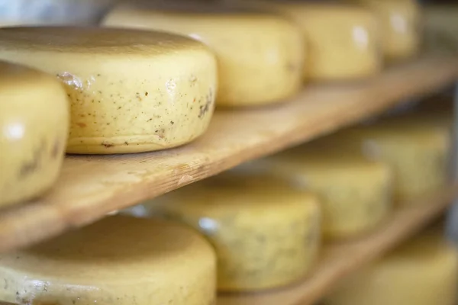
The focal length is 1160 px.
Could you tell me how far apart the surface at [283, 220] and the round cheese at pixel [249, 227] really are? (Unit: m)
0.06
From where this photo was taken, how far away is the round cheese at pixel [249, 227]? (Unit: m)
1.71
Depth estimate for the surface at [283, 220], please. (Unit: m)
1.73
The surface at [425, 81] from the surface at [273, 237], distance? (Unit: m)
0.54
